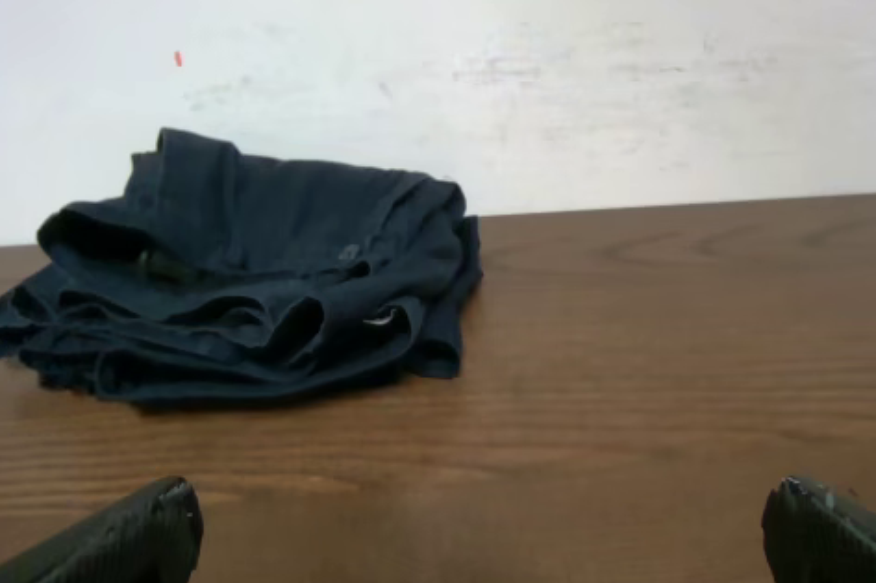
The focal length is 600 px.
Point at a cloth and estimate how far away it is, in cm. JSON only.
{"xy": [182, 280], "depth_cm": 39.6}
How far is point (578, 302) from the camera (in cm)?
47.4
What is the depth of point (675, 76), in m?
0.572
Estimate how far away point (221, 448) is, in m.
0.345
